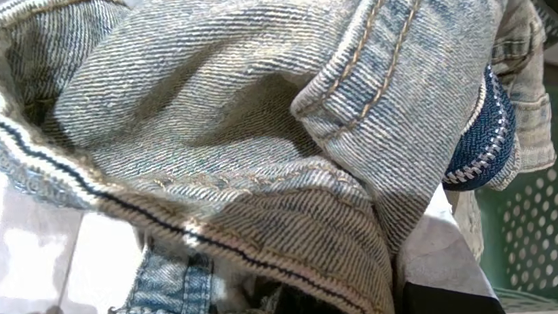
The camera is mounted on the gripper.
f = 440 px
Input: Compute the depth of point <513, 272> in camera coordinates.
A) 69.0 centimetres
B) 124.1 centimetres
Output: A
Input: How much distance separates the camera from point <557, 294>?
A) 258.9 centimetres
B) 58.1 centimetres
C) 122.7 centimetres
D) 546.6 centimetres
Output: B
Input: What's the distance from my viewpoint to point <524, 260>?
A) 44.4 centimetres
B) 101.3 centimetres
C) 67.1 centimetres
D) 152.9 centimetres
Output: C
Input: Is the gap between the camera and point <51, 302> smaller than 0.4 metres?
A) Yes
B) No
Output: B
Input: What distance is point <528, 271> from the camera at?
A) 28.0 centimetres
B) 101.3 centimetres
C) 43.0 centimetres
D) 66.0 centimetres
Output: D
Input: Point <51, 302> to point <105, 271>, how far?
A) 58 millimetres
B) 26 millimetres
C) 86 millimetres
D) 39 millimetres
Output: C
